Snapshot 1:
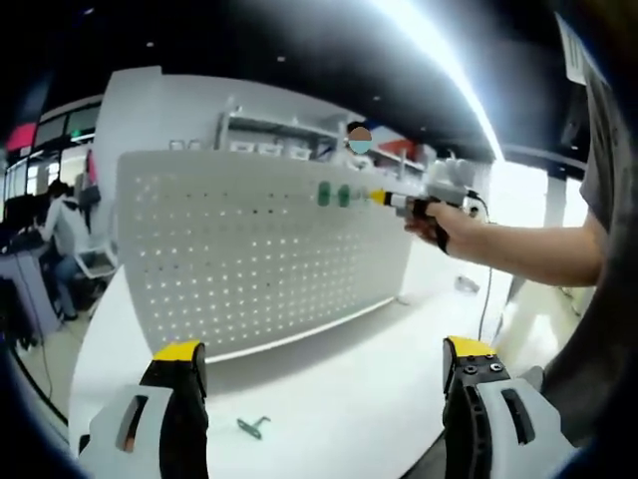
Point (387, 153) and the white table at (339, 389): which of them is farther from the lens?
point (387, 153)
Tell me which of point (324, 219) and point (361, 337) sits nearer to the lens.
point (324, 219)
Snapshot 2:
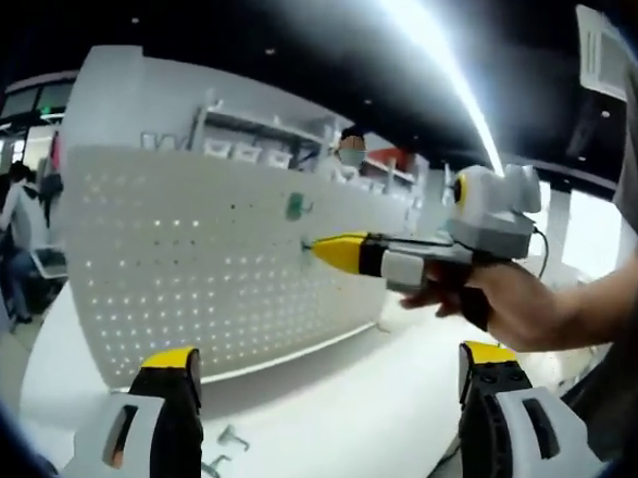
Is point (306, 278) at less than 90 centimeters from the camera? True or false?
True
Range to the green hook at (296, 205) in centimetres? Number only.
36.8
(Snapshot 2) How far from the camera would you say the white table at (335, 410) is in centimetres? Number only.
31.5
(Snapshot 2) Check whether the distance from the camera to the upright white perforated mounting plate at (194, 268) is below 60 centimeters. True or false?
True
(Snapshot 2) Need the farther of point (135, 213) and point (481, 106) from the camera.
point (481, 106)
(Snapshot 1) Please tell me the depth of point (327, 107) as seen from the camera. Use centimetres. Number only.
291.9
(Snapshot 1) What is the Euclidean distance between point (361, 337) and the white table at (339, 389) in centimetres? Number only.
17.4
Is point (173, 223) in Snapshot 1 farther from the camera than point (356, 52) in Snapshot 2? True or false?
False
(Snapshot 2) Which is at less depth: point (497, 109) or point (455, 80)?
point (455, 80)
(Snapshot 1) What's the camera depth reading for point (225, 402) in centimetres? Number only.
24.6
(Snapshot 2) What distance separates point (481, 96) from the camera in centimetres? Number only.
197.9
